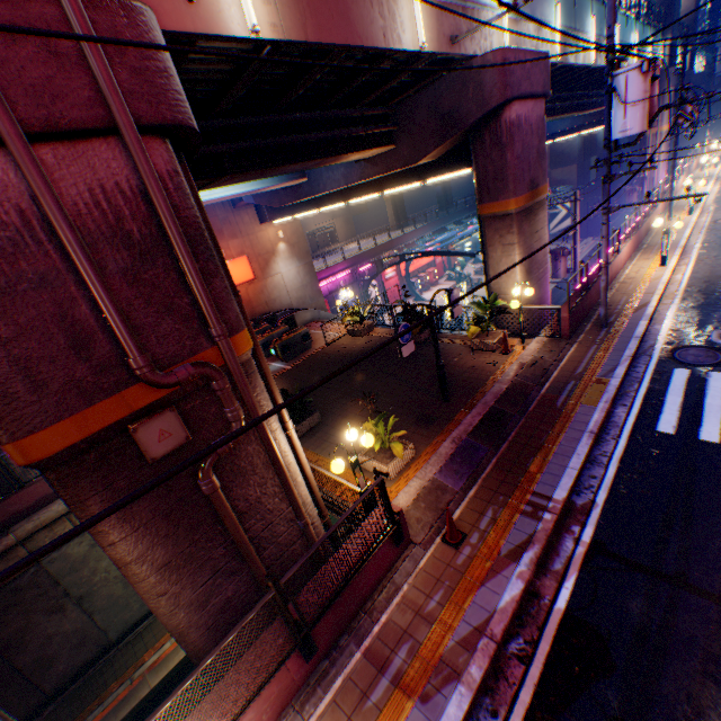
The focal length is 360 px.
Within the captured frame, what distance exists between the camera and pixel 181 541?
218 inches

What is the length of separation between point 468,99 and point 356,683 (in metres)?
14.8

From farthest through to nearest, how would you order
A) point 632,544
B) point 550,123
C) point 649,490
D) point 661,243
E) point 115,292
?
point 550,123
point 661,243
point 649,490
point 632,544
point 115,292

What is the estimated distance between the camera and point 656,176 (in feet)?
109

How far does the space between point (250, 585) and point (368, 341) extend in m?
12.2

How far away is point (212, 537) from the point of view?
19.3 feet

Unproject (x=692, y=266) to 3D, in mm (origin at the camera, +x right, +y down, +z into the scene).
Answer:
(15329, -4346, 16656)

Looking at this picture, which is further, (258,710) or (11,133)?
(258,710)

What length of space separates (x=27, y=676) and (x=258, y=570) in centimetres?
1248

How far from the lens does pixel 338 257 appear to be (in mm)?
45281

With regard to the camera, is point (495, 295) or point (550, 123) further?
point (550, 123)

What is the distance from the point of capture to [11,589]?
36.6 feet

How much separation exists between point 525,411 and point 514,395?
668 millimetres

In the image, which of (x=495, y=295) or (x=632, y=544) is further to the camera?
(x=495, y=295)

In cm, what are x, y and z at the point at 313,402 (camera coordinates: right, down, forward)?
(-174, 157, 1340)

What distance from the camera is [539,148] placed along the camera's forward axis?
13039mm

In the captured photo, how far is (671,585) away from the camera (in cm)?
581

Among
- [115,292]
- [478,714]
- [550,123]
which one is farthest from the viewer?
[550,123]

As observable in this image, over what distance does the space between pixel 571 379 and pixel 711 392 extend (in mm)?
3132

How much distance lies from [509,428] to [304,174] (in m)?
14.8

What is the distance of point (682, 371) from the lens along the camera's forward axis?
34.0ft

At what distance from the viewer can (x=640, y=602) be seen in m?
5.71

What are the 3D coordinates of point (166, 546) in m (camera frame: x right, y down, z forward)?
(-2.90, 2.78, 5.37)
